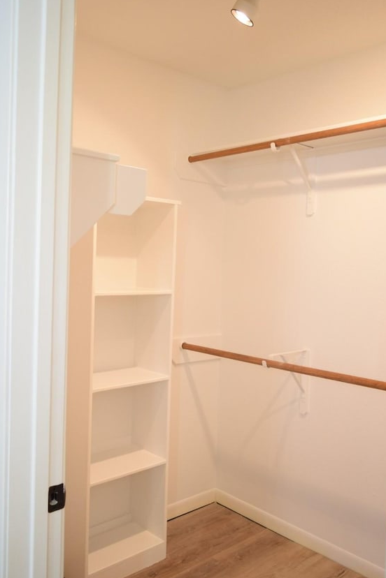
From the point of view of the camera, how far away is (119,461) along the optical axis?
106 inches

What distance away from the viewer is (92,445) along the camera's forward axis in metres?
2.78

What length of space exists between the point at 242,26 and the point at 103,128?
0.85m

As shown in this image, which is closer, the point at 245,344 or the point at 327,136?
the point at 327,136

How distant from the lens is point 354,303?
8.72 ft

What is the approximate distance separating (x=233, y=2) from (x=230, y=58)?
24.4 inches

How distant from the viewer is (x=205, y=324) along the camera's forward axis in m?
3.28

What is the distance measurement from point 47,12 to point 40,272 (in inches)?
20.4

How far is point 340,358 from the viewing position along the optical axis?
2710mm

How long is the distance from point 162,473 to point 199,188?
165 centimetres

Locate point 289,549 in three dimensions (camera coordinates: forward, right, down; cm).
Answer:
(281, 52, 139)

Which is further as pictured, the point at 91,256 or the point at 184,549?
the point at 184,549

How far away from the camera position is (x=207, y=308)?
10.8 feet

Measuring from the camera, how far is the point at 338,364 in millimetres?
2714

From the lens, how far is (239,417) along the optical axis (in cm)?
323

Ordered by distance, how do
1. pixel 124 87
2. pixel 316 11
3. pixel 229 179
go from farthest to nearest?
pixel 229 179
pixel 124 87
pixel 316 11

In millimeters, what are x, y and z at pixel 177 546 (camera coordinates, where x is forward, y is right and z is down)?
(2812, -84, 1379)

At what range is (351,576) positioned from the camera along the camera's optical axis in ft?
8.44

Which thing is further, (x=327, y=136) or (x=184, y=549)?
(x=184, y=549)

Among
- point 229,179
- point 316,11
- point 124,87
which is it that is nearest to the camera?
point 316,11

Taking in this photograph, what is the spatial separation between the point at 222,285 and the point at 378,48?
1.58 meters

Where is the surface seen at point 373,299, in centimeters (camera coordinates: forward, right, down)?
(258, 89, 5)

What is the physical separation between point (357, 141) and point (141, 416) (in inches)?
71.7
